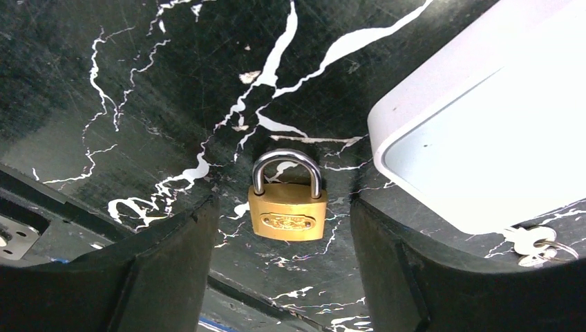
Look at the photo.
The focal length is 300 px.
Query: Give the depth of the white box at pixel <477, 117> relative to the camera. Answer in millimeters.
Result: Maybe 84 millimeters.
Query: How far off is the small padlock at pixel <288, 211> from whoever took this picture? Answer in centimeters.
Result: The depth is 13.9 centimeters.
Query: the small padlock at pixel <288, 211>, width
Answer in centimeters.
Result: 3.7 centimeters or so.
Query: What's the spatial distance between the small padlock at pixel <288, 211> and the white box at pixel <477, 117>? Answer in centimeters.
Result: approx 8.4 centimeters
